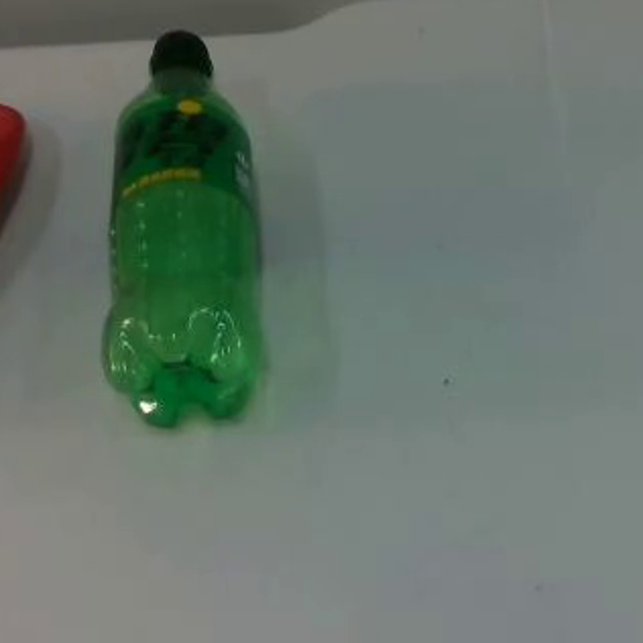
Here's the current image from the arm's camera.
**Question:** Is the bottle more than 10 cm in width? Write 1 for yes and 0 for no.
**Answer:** 0

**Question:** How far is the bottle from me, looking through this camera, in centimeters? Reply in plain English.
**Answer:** The camera's distance to the bottle comes out to 48.9 cm.

